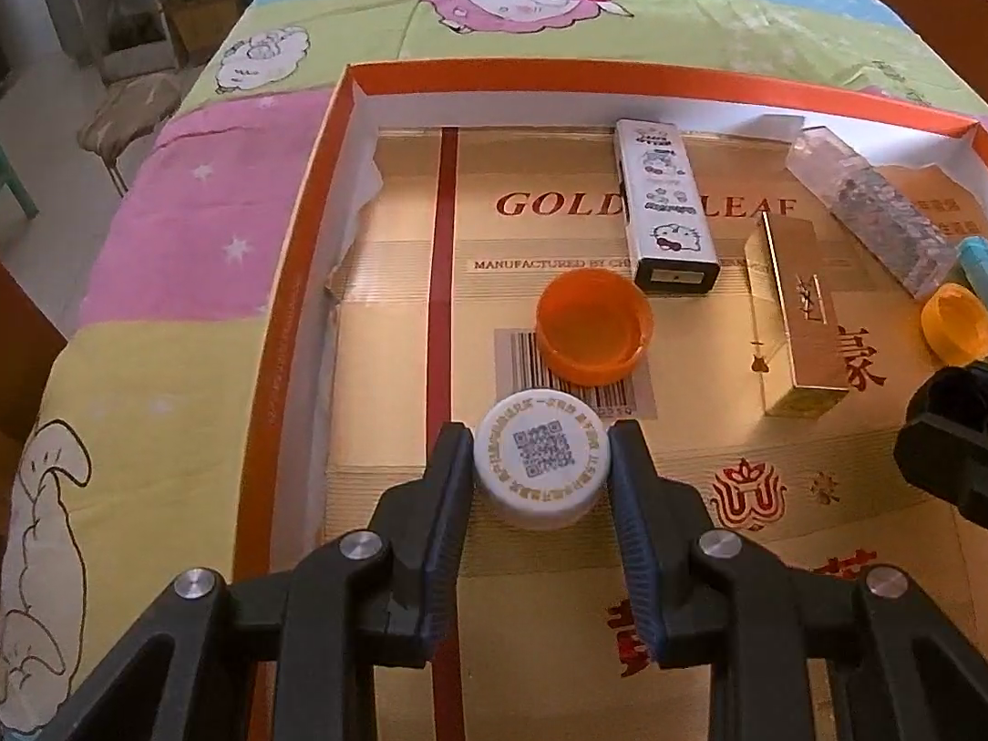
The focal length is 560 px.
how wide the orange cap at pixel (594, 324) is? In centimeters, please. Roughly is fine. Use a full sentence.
To fit around the orange cap at pixel (594, 324), the fingers should spread 3 centimeters.
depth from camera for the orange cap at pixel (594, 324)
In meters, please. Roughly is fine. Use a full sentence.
In this image, the depth of the orange cap at pixel (594, 324) is roughly 0.14 meters.
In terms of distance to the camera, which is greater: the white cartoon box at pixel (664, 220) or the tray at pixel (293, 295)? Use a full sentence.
Ranking the white cartoon box at pixel (664, 220) and the tray at pixel (293, 295) by depth, the farther comes out as the white cartoon box.
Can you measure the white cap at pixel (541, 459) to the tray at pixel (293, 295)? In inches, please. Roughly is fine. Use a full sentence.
As the crow flies, the white cap at pixel (541, 459) to the tray at pixel (293, 295) is 3 inches.
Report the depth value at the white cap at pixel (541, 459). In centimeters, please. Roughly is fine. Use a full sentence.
The white cap at pixel (541, 459) sits 11 centimeters from the camera.
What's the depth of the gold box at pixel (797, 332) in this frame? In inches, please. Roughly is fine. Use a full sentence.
The camera sees the gold box at pixel (797, 332) at a depth of 5 inches.
